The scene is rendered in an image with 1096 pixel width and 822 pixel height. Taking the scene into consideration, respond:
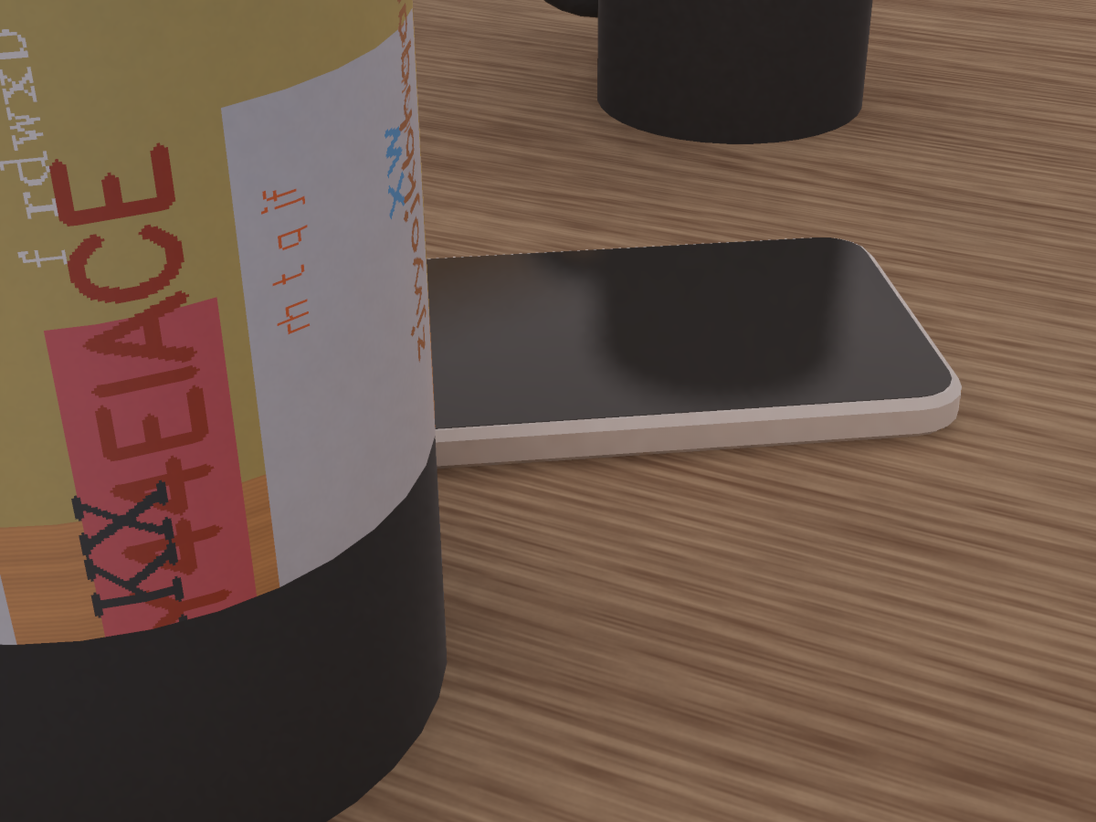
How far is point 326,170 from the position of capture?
16.0cm

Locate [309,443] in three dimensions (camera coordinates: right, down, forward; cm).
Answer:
(-2.7, 0.4, 17.2)

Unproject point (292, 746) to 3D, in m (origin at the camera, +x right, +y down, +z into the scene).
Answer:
(-0.032, 0.042, 0.189)

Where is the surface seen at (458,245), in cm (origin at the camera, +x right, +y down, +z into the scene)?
(-2.1, -3.9, 35.4)

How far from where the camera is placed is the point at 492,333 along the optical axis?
0.979 feet

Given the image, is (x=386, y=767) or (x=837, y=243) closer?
(x=386, y=767)

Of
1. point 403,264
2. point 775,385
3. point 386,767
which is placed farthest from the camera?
point 775,385

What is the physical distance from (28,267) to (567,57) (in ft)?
1.138

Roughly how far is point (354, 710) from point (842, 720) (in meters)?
0.070

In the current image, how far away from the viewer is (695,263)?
1.068 feet

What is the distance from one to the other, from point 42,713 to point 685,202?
0.237 meters

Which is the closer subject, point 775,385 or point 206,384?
point 206,384

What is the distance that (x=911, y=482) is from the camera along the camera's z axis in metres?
0.267

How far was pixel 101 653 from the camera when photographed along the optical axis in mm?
170

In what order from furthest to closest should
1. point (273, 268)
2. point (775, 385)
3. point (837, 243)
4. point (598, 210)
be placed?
point (598, 210)
point (837, 243)
point (775, 385)
point (273, 268)

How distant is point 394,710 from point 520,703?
0.074 feet

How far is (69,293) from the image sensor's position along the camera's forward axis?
148mm

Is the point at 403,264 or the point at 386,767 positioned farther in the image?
the point at 386,767

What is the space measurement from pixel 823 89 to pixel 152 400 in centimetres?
28.8

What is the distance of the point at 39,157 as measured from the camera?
0.463ft

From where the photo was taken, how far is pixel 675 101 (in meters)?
0.407

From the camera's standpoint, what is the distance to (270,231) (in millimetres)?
157

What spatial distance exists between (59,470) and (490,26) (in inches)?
14.60
